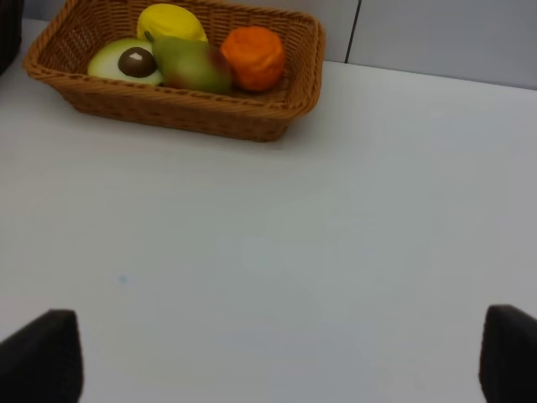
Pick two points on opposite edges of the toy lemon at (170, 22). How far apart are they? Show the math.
True size ≈ 6.7 cm
Edges: (139, 21), (200, 23)
Apparent size = sqrt((200 - 139)^2 + (23 - 21)^2) = 61 px
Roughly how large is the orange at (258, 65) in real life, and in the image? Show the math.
True size ≈ 7.1 cm
Edges: (244, 28), (268, 89)
Apparent size = sqrt((268 - 244)^2 + (89 - 28)^2) = 66 px
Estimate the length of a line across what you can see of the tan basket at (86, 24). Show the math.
True size ≈ 29.7 cm
Edges: (32, 43), (320, 82)
Apparent size = sqrt((320 - 32)^2 + (82 - 43)^2) = 291 px
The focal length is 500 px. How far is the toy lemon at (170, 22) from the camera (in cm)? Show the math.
Depth = focal length * true size / apparent size = 500 * 6.7 / 61 = 54.9 cm
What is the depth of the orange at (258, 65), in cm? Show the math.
Depth = focal length * true size / apparent size = 500 * 7.1 / 66 = 53.8 cm
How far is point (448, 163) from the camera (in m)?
0.56
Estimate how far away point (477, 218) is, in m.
0.50
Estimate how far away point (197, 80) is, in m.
0.51
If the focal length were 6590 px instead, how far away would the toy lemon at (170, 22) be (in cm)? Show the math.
Depth = focal length * true size / apparent size = 6590 * 6.7 / 61 = 723.8 cm
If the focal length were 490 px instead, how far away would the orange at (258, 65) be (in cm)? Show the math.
Depth = focal length * true size / apparent size = 490 * 7.1 / 66 = 52.7 cm
